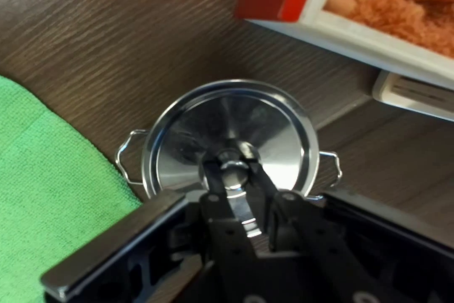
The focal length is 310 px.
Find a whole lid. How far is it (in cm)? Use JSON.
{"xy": [241, 112], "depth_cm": 17.7}
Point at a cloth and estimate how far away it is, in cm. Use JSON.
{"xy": [23, 192], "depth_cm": 21.2}
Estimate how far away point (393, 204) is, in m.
0.243
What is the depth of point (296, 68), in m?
0.196
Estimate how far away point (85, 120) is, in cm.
19.8
